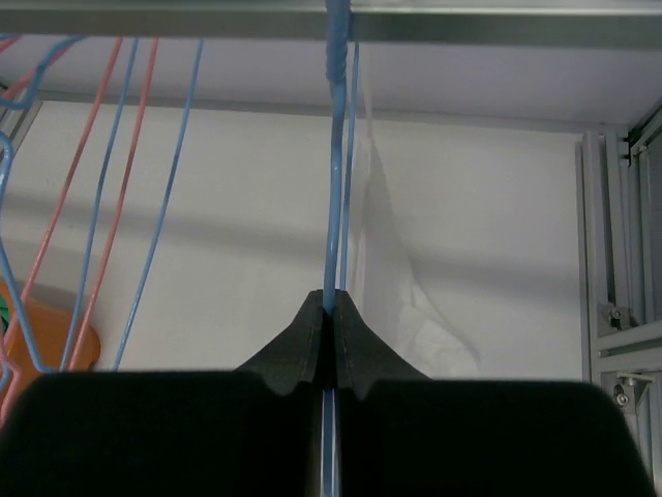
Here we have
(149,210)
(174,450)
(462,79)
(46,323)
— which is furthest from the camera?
(149,210)

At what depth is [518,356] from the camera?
50.8 cm

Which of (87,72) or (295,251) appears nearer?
(295,251)

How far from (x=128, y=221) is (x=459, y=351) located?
560 mm

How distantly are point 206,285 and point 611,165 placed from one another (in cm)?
59.7

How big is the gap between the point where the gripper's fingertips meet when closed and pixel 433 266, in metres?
0.440

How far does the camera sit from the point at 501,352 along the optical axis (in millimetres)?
513

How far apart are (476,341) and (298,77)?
1.566 feet

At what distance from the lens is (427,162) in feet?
2.049

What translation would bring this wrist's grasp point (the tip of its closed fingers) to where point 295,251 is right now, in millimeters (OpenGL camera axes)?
(-54, 22, -458)

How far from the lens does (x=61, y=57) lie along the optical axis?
2.319 feet

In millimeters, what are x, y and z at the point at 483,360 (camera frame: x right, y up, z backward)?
(194, -136, -513)

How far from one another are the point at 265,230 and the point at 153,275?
0.626ft

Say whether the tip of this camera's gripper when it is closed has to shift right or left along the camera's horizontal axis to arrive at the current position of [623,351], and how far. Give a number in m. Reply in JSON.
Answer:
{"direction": "right", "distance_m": 0.303}

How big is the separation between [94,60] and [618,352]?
884 mm

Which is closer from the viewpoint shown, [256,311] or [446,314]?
[446,314]

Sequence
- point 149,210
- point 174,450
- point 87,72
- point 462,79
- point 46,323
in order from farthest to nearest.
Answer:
1. point 87,72
2. point 149,210
3. point 462,79
4. point 46,323
5. point 174,450

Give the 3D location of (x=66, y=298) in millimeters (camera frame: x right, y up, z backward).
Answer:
(-427, -72, -643)

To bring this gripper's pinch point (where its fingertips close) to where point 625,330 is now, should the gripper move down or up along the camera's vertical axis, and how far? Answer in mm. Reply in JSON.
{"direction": "down", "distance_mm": 66}

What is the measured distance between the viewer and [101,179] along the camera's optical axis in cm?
70.6

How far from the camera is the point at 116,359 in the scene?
59.0 centimetres

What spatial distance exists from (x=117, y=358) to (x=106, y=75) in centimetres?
48.5

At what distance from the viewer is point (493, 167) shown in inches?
23.78

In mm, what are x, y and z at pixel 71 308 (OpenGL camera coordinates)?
(-413, -86, -635)

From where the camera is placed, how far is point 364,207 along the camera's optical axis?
0.611 metres

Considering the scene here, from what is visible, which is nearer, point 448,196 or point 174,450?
point 174,450

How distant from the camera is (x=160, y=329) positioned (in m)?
0.599
